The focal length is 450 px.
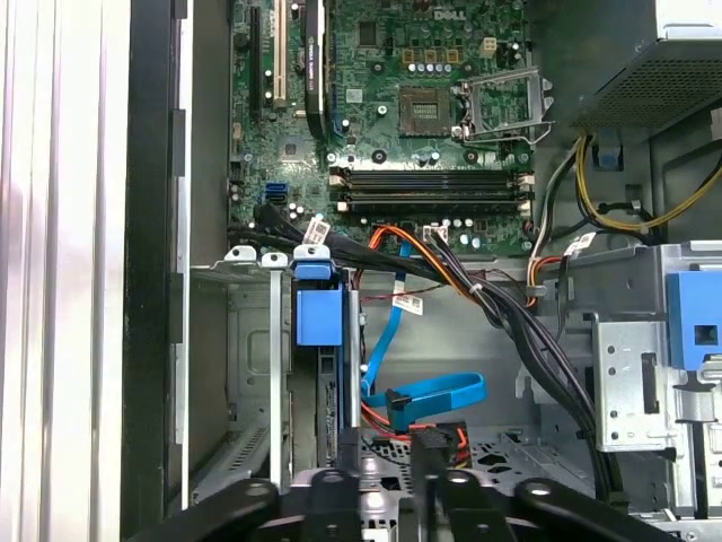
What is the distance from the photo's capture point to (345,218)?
0.356 metres

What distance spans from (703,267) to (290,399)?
0.207 metres

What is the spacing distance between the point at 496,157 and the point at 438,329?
0.488 feet

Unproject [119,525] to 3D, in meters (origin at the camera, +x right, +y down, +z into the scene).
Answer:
(-0.102, 0.106, 0.188)

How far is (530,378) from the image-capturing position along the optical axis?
1.030 feet

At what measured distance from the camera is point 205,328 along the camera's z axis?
30.1cm

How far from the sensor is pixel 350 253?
29.1 centimetres

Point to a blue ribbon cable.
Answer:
[434, 395]

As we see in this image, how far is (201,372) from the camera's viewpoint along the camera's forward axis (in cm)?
28.7

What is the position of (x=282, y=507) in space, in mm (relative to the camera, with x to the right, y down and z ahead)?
(-17, 52, 100)

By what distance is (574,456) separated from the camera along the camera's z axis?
0.999 feet

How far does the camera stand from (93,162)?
375 millimetres

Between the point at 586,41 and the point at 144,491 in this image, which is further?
the point at 586,41

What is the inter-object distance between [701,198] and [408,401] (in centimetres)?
28.2

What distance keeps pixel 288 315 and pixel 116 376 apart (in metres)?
0.224

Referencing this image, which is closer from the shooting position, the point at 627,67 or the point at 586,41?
the point at 627,67

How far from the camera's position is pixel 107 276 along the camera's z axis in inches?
14.48

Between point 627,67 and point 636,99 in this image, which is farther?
point 636,99
